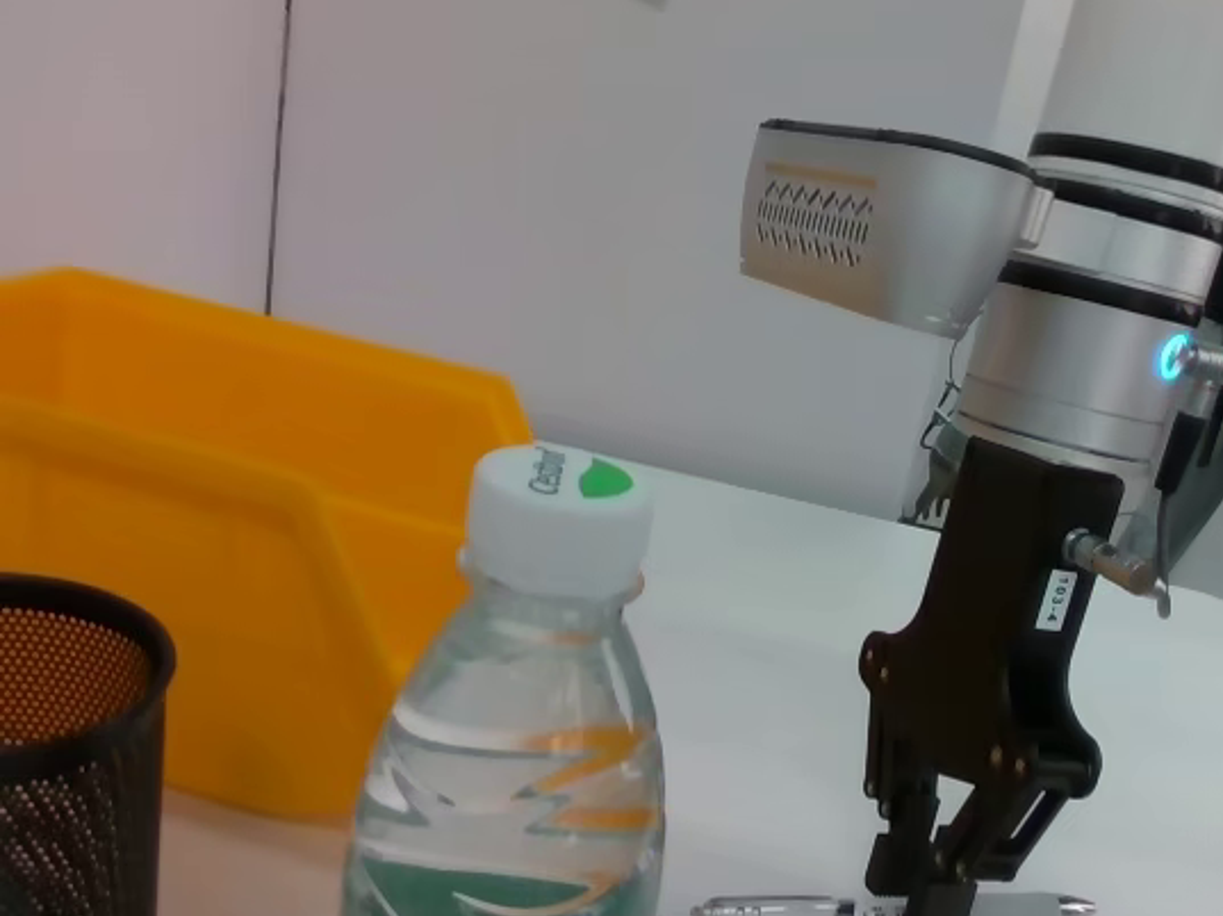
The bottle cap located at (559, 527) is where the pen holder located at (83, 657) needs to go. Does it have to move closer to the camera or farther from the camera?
closer

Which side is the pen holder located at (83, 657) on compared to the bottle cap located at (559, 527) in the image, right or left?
left

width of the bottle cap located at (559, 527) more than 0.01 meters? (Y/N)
Y

